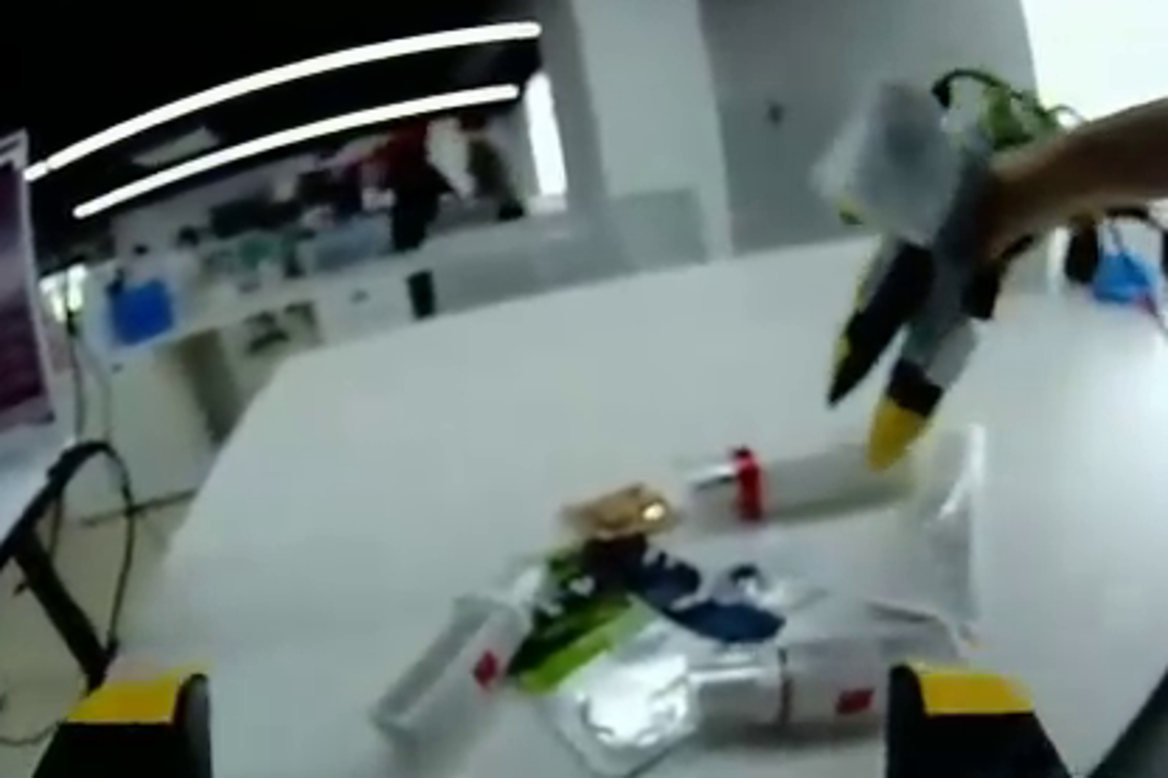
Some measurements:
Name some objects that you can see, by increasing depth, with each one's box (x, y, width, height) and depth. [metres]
1. white plastic bottle: [691, 626, 252, 104], 0.196 m
2. clear plastic bag: [904, 424, 84, 216], 0.275 m
3. white plastic bottle: [688, 444, 224, 81], 0.342 m
4. blue box: [107, 278, 70, 67], 2.307 m

